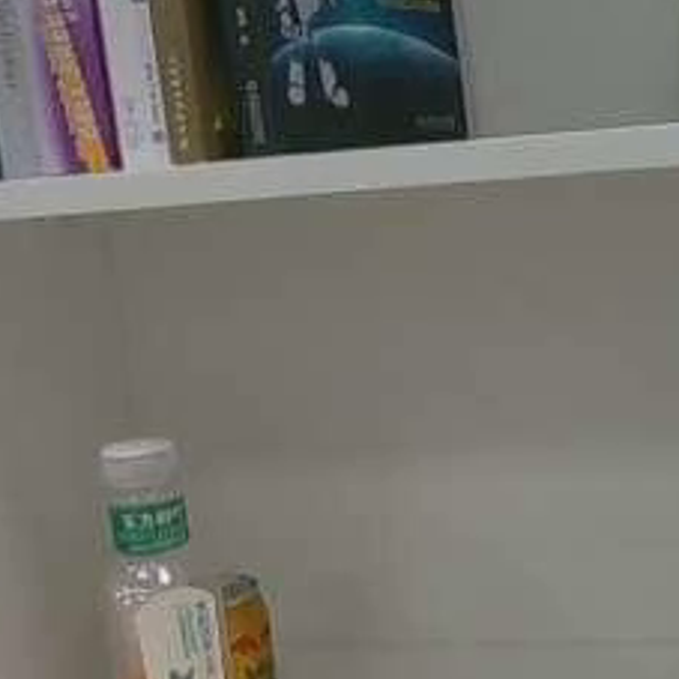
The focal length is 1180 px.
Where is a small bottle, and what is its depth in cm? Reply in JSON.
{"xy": [166, 632], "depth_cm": 61.3}
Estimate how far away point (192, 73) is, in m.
0.560
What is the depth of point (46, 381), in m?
0.708
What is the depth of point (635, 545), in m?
0.791
